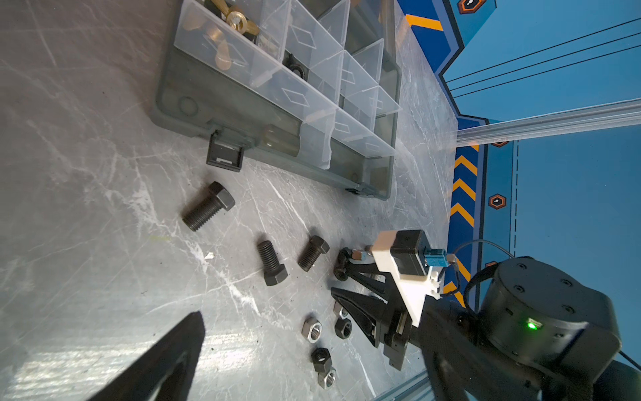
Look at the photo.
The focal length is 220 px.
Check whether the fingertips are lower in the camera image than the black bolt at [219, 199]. yep
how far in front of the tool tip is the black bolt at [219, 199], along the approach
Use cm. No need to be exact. approx. 11 centimeters
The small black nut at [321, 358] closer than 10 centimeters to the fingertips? nope
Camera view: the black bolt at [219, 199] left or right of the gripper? left
